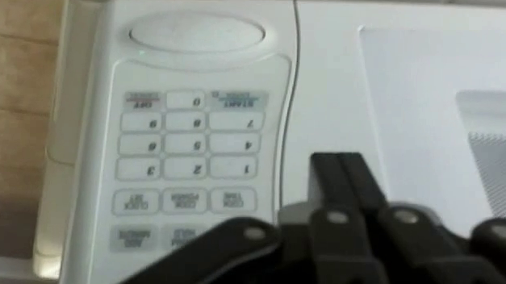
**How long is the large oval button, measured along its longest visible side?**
2.6 in.

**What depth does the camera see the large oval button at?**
11.1 in.

